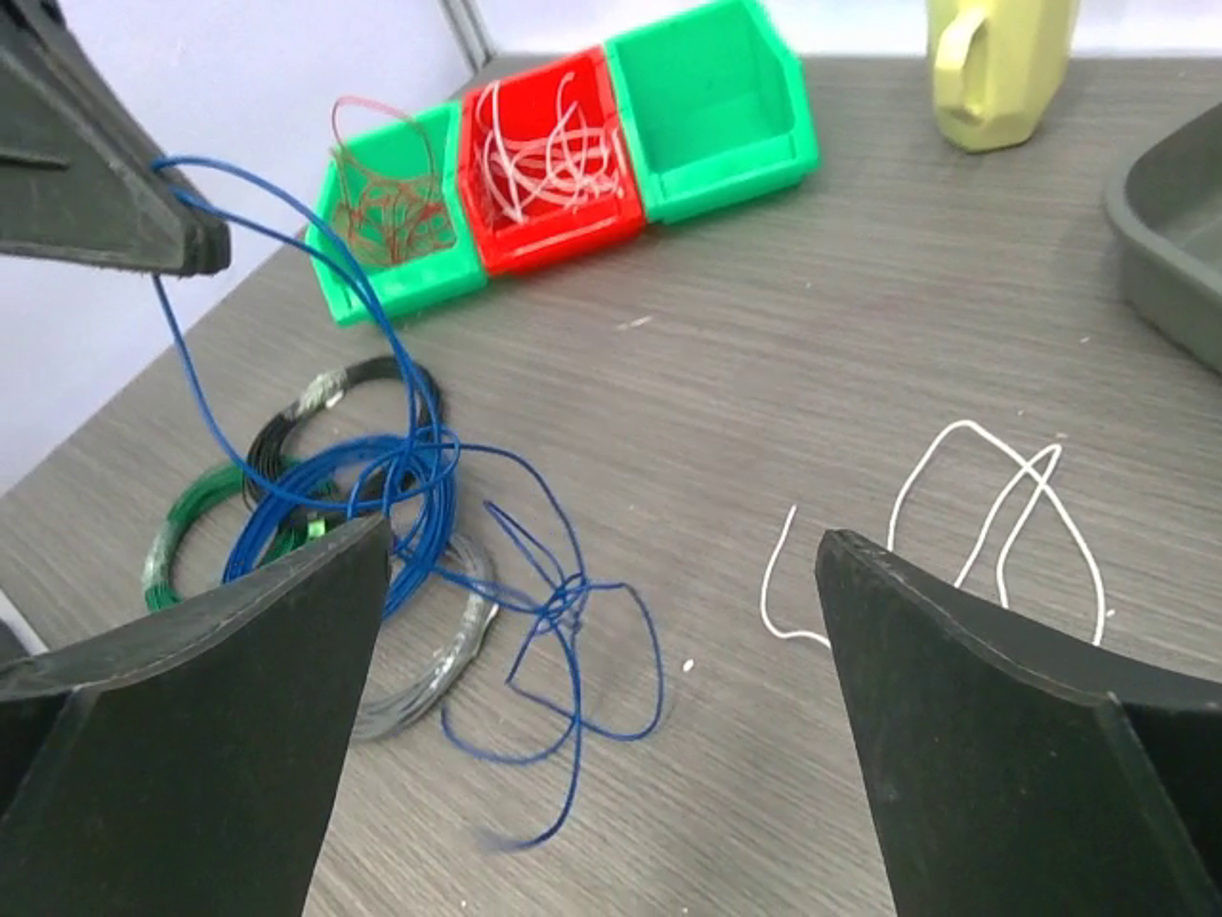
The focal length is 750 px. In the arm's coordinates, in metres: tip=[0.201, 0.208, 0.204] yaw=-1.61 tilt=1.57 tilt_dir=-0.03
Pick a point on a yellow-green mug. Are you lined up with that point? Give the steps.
Yellow-green mug: pixel (999, 52)
Spot straight below the gripper: (764, 808)
Offset right in the picture ≈ 0.193 m
Offset up in the picture ≈ 0.368 m
Picture right, in the arm's axes = (cos(yaw), sin(yaw)) = (cos(-1.61), sin(-1.61)) = (-0.039, -0.999)
Picture up, in the arm's axes = (-sin(yaw), cos(yaw)) = (0.999, -0.039)
Move = offset right * picture right + offset up * picture up = 0.193 * (-0.039, -0.999) + 0.368 * (0.999, -0.039) = (0.360, -0.207) m
Target = tip + move = (0.201, 0.208) + (0.360, -0.207) = (0.561, 0.001) m
Length of the move = sqrt(0.360^2 + (-0.207)^2) = 0.415 m
Lined up (within 0.02 m)? 0.415 >= 0.02, so no
